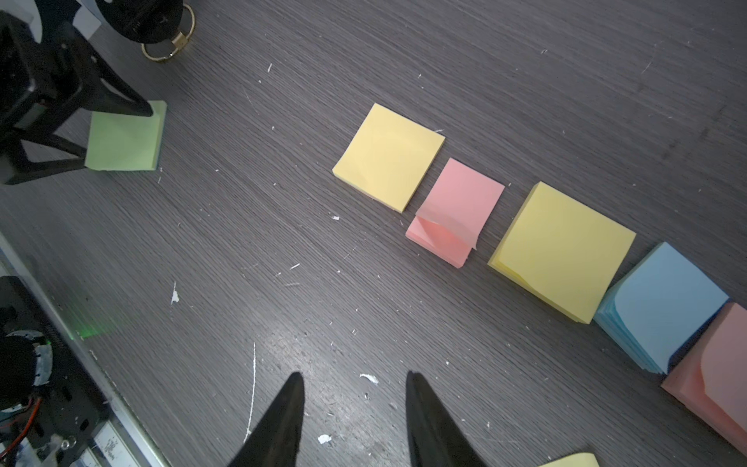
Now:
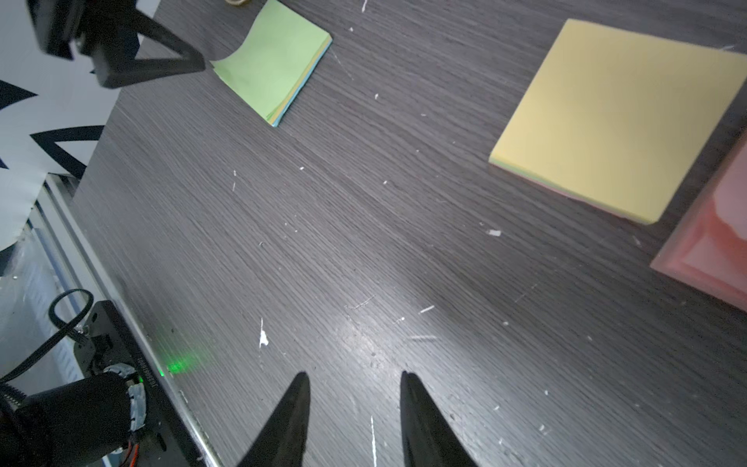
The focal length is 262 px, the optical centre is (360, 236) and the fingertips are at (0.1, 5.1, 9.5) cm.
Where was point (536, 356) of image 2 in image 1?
[353, 289]
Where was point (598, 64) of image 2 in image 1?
[386, 129]
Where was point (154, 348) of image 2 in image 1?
[64, 316]
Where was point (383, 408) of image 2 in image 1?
[262, 335]
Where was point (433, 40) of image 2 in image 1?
[309, 99]
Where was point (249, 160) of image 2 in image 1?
[175, 161]
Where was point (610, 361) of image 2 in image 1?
[387, 288]
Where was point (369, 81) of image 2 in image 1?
[269, 117]
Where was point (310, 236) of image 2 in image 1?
[219, 219]
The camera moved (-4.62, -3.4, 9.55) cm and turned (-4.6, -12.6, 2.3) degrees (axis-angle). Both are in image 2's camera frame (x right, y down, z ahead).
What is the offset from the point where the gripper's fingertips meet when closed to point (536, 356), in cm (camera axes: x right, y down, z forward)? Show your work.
Match in image 1: (353, 289)
Lens distortion: small
With the camera's turn undone = (353, 289) rotated by (4.6, 12.6, -2.3) degrees = (413, 267)
Parallax in x = 413 − 536 = -123 px
Pixels from centre = 413 − 360 = 53 px
Depth = (focal length × move right − pixels from centre × move ahead) / parallax = (262 × (-4.62) − 53 × 9.55) / (-123) = (-1210.44 − 506.15) / (-123) = -1716.59 / (-123) = 14.0 cm
Right of the camera ≈ 9.5 cm
Down from the camera ≈ 6.0 cm
Offset = (right, down, depth) − fingertips = (9.5, 6.0, 14.0) − (0.1, 5.1, 9.5) = (9.4, 0.9, 4.5) cm
Would the fingertips close on that exact spot? no
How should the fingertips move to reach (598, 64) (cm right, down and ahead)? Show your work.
Match in image 1: (386, 129)
Lens distortion: small
With the camera's turn undone = (386, 129) rotated by (4.6, 12.6, -2.3) degrees = (443, 95)
Parallax in x = 443 − 598 = -155 px
Pixels from centre = 443 − 360 = 83 px
Depth = (focal length × move right − pixels from centre × move ahead) / parallax = (262 × (-4.62) − 83 × 9.55) / (-155) = (-1210.44 − 792.65) / (-155) = -2003.09 / (-155) = 12.9 cm
Right of the camera ≈ 11.8 cm
Down from the camera ≈ -7.9 cm
Offset = (right, down, depth) − fingertips = (11.8, -7.9, 12.9) − (0.1, 5.1, 9.5) = (11.7, -13.0, 3.4) cm
Would the fingertips close on that exact spot? no
